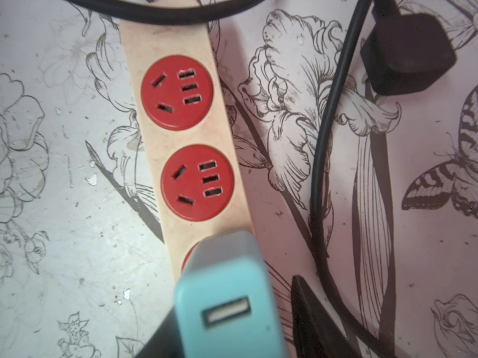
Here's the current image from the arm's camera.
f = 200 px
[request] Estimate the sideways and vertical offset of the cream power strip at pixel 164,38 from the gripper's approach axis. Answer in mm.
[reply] left: 44 mm and up: 101 mm
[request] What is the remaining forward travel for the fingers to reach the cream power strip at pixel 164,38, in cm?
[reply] 6.2 cm
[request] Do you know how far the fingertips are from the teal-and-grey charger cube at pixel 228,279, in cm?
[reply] 4.4 cm
